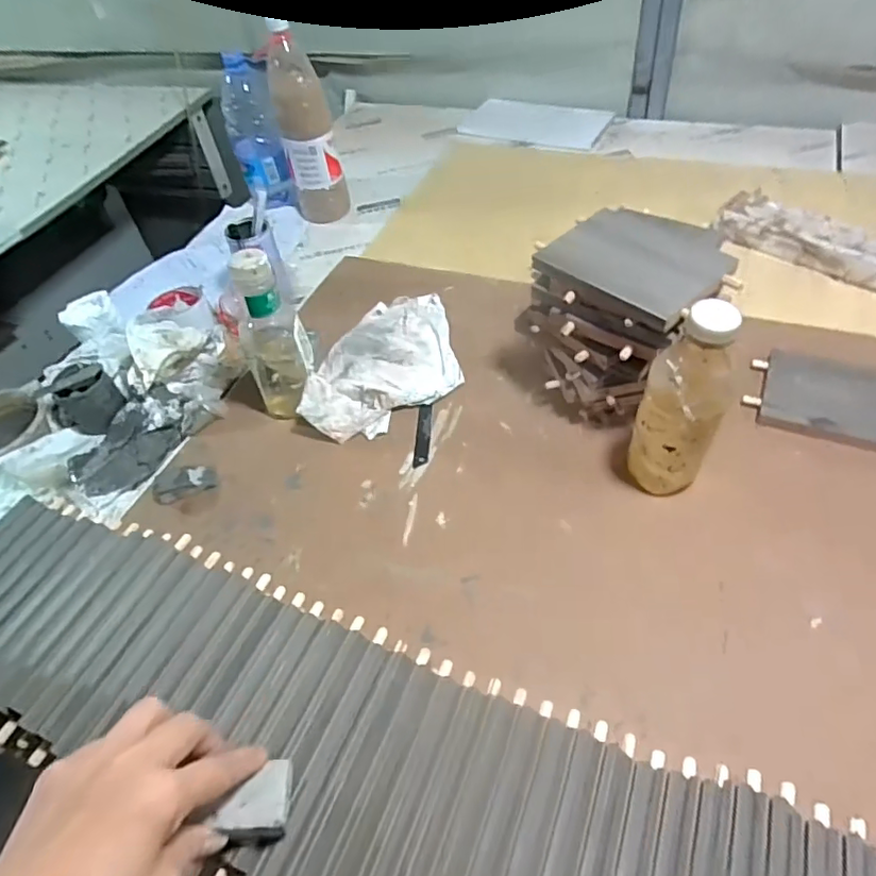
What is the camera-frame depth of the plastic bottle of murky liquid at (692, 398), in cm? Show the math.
Opposite edges: (716, 298), (656, 495)
Actual size across the line of sight ≈ 18.9 cm
Apparent size = sqrt((716 - 656)^2 + (495 - 298)^2) = 206 px
Focal length ≈ 600 px
Depth = focal length * actual size / apparent size = 600 * 18.9 / 206 = 55.0 cm
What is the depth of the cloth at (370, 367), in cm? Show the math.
Opposite edges: (298, 414), (448, 322)
Actual size across the line of sight ≈ 22.4 cm
Apparent size = sqrt((448 - 298)^2 + (414 - 322)^2) = 176 px
Depth = focal length * actual size / apparent size = 600 * 22.4 / 176 = 76.4 cm
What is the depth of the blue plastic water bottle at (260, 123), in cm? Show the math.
Opposite edges: (233, 54), (272, 207)
Actual size across the line of sight ≈ 27.5 cm
Apparent size = sqrt((272 - 233)^2 + (207 - 54)^2) = 158 px
Depth = focal length * actual size / apparent size = 600 * 27.5 / 158 = 104.4 cm
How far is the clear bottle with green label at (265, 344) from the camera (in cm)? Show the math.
Opposite edges: (245, 248), (294, 418)
Actual size across the line of sight ≈ 19.6 cm
Apparent size = sqrt((294 - 245)^2 + (418 - 248)^2) = 177 px
Depth = focal length * actual size / apparent size = 600 * 19.6 / 177 = 66.4 cm
